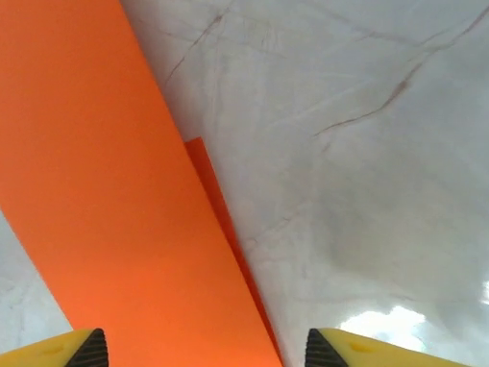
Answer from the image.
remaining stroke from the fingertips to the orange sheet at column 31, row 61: 7.7 cm
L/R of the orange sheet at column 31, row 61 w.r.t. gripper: left
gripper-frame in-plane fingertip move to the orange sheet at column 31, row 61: left by 6.2 cm, then up by 5.9 cm
